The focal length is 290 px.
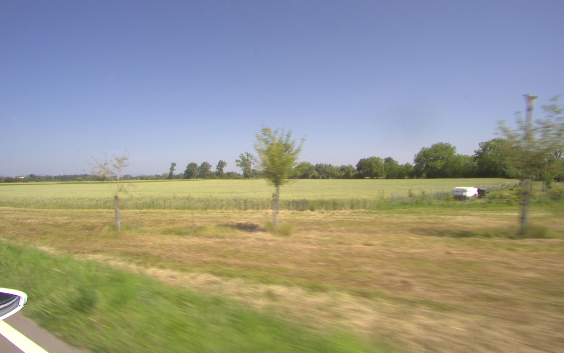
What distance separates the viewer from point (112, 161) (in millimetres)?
13343

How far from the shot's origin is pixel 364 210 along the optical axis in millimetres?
17830

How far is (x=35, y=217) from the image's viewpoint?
56.7ft

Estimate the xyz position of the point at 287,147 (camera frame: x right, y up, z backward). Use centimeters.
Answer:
(19, 116, -1009)

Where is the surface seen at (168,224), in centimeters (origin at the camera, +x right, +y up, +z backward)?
(-538, -191, -1361)

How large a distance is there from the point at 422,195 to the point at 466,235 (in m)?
15.9

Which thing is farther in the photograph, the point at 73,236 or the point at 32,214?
the point at 32,214

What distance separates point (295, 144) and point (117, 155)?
26.1 feet

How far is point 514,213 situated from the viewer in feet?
55.0

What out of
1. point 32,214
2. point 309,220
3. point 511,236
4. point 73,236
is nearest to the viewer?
point 511,236

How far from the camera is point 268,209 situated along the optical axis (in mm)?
19011

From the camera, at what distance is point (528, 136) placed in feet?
28.4

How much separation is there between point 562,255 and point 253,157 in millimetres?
9305

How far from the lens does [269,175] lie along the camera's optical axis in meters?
10.9

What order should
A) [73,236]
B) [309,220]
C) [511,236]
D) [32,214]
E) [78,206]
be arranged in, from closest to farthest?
[511,236], [73,236], [309,220], [32,214], [78,206]

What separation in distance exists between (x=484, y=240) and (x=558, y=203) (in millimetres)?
17111

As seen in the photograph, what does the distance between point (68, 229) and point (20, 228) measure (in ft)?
9.21

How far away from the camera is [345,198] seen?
19.7 metres

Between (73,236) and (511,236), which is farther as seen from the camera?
(73,236)

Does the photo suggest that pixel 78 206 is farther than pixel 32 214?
Yes

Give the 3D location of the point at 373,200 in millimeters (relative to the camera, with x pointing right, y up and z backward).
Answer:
(6072, -1190, -19205)

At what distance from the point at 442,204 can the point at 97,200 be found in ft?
86.6

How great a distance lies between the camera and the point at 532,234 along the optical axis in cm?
896
